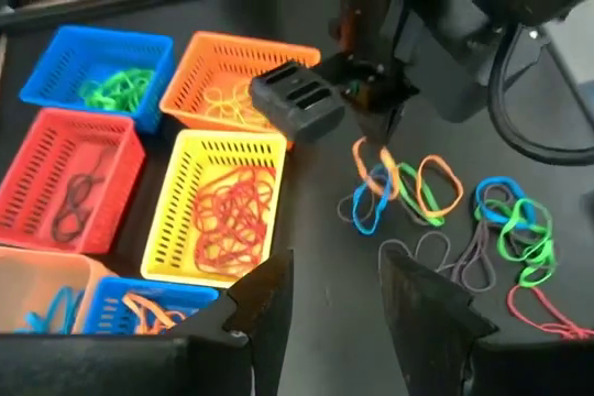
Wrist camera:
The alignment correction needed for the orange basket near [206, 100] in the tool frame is 5.4 inches to the left and 0.9 inches up.
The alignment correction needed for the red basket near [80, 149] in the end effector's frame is 11.3 inches to the left and 1.2 inches down.
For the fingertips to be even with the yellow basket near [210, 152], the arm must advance 11.2 inches.
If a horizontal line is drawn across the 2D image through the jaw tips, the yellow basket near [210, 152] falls above it.
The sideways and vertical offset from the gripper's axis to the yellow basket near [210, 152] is 4.6 inches to the left and 1.0 inches down.
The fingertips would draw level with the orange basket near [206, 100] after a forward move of 14.0 inches.
